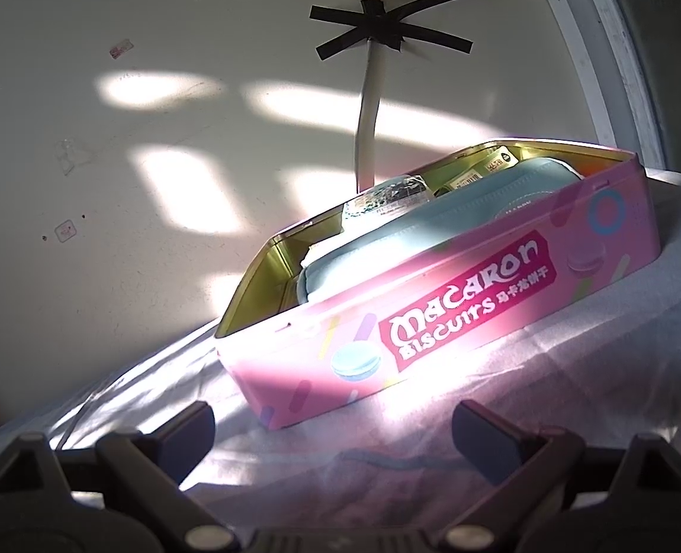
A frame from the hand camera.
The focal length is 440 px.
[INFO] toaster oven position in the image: no toaster oven visible
